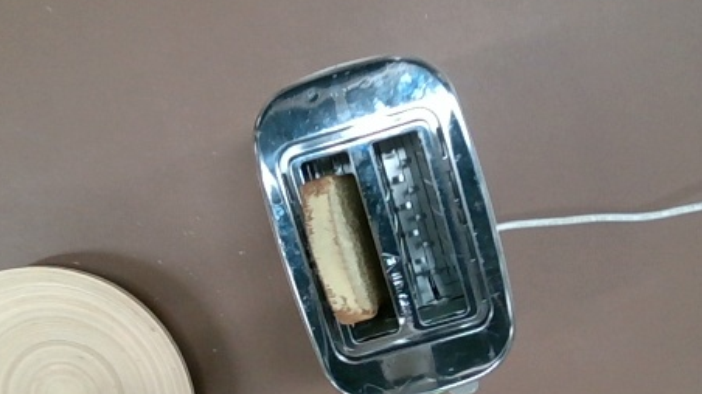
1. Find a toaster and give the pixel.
(474,264)
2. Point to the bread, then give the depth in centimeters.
(339,248), 39.5 cm
